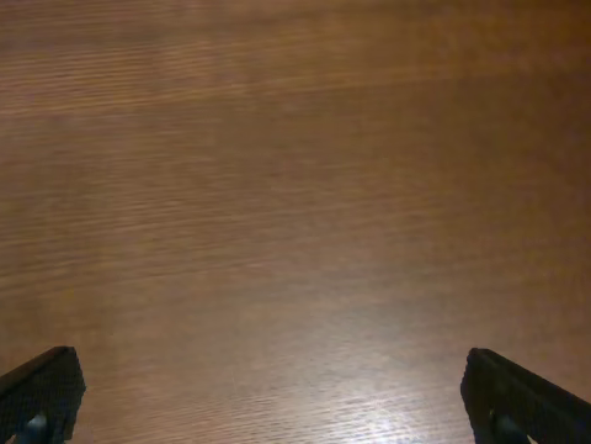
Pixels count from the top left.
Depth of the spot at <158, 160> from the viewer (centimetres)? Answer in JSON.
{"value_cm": 23.5}
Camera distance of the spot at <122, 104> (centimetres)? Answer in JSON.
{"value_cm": 22.9}
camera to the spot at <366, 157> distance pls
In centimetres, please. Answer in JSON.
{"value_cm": 26.3}
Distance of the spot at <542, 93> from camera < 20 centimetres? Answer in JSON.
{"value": false}
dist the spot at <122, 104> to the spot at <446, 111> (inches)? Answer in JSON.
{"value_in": 8.2}
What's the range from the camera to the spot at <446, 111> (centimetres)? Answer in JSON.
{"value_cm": 27.3}
